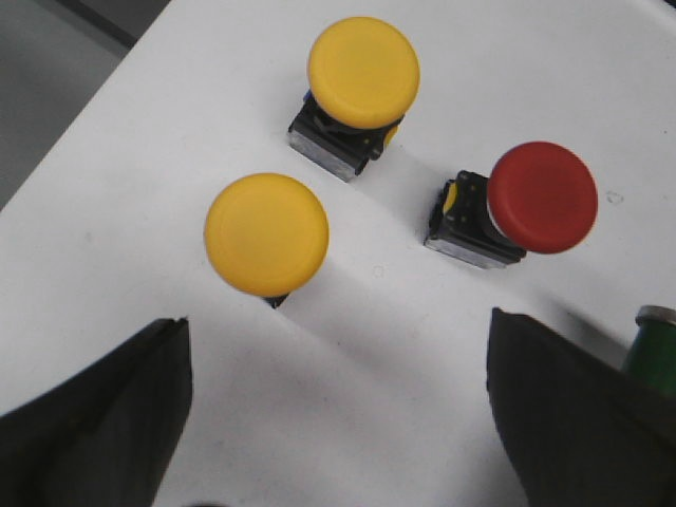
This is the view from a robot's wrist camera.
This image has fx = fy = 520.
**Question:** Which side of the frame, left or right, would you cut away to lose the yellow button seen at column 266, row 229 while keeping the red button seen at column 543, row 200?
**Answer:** left

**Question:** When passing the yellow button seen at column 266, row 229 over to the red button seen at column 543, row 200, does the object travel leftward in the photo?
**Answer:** no

